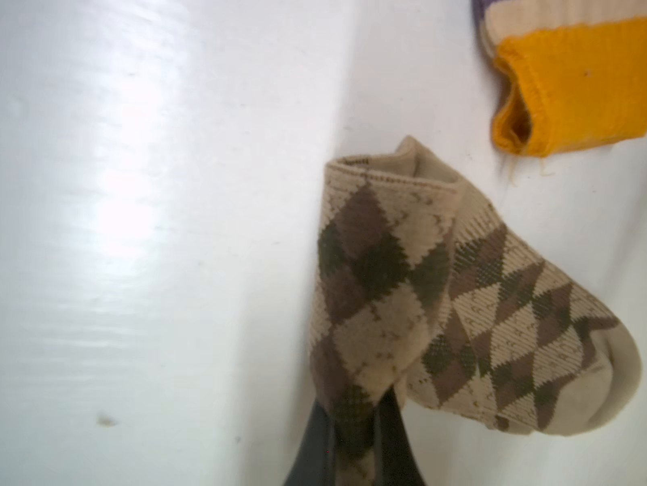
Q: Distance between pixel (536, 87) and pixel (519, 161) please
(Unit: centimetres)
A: approximately 3.4 centimetres
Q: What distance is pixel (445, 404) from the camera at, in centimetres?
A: approximately 12.0 centimetres
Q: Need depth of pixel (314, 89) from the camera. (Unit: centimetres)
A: approximately 8.5 centimetres
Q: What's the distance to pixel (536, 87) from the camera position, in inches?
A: approximately 3.3 inches
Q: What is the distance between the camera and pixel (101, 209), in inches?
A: approximately 3.2 inches
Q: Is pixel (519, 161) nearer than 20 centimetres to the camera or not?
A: yep
